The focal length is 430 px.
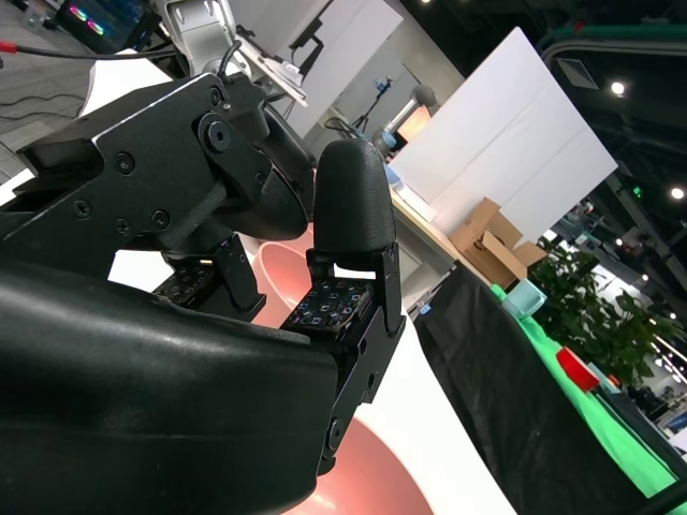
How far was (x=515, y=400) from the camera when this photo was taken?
2.860 feet

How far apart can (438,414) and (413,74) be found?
14.189ft

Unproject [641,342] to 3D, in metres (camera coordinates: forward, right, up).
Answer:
(3.098, 2.181, -0.608)

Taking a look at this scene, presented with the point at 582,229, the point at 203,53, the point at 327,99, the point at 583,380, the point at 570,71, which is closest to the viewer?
the point at 203,53

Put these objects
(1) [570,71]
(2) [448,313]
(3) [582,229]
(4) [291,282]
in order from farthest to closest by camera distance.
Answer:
(3) [582,229] > (1) [570,71] > (2) [448,313] > (4) [291,282]

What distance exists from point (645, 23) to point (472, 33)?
5.779ft

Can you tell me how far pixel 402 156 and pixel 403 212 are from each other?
38.7cm

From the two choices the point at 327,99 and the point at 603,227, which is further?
the point at 603,227

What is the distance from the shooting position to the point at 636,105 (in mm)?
3598

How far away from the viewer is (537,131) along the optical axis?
83.04 inches

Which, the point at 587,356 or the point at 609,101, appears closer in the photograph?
the point at 587,356

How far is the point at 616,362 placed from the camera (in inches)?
122.39

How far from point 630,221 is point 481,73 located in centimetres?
361.9

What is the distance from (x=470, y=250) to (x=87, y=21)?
2.69m

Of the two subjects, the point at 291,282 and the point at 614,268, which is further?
the point at 614,268

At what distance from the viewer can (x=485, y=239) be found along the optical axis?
78.86 inches

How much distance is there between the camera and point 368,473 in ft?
0.88

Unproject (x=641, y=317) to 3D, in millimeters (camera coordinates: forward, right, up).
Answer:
(3147, 2215, -424)

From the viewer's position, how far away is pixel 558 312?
3.41 m

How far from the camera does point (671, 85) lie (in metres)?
3.18

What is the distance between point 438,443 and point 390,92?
408.9 cm

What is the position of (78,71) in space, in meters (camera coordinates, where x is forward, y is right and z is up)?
(2.423, -1.551, 1.099)

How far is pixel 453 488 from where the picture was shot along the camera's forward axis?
39.8 cm
